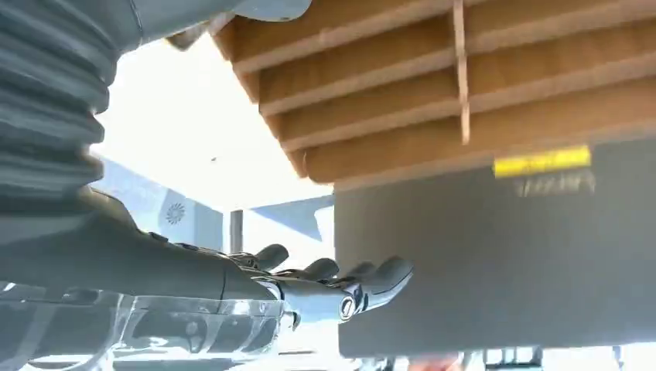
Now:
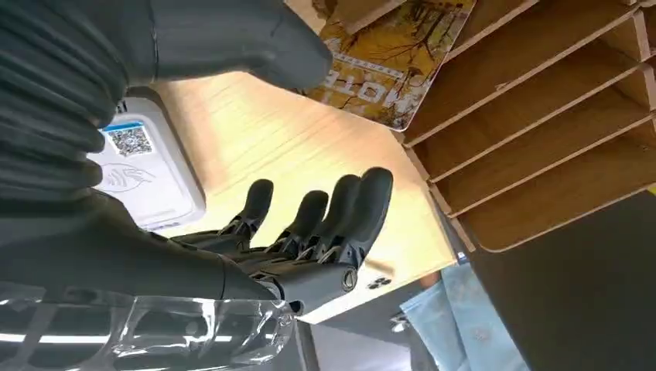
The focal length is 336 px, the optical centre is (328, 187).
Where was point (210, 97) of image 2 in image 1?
out of view
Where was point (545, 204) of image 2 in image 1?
[366, 157]
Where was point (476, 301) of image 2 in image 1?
hidden
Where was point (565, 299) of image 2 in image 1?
[386, 240]
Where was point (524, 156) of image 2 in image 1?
[353, 108]
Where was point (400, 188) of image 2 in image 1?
hidden
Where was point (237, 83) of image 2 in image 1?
out of view
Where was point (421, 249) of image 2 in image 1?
hidden
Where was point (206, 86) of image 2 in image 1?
out of view
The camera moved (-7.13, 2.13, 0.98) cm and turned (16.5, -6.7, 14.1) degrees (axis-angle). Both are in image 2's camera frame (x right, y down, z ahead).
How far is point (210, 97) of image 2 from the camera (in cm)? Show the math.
In image 1: out of view, so can't triangulate
Depth ≈ 21.8 cm
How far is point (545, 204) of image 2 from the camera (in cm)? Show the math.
In image 1: (366, 157)
Lens distortion: small
Corrected for the turn = (366, 157) rotated by (-16.5, 6.7, -14.1) degrees = (410, 240)
Parallax in x = 410 - 545 = -135 px
Pixels from centre = 410 - 328 = 82 px
Depth = (focal length · move right - pixels from centre · move ahead) / parallax = (336 · (-7.13) - 82 · 0.98) / (-135) = (-2395.68 - 80.36) / (-135) = -2476.04 / (-135) = 18.3 cm
